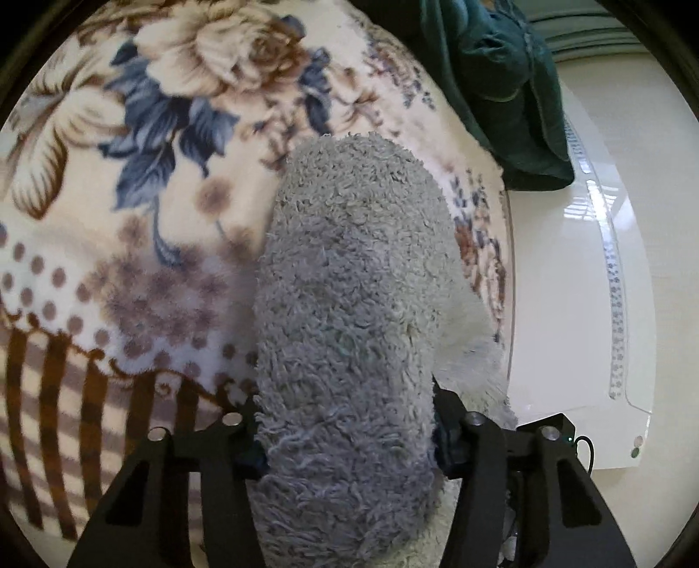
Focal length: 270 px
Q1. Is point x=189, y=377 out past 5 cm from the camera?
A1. yes

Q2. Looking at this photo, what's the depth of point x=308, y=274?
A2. 9.3 cm

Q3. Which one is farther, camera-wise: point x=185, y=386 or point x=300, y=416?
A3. point x=185, y=386

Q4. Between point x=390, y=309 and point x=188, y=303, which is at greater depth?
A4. point x=188, y=303

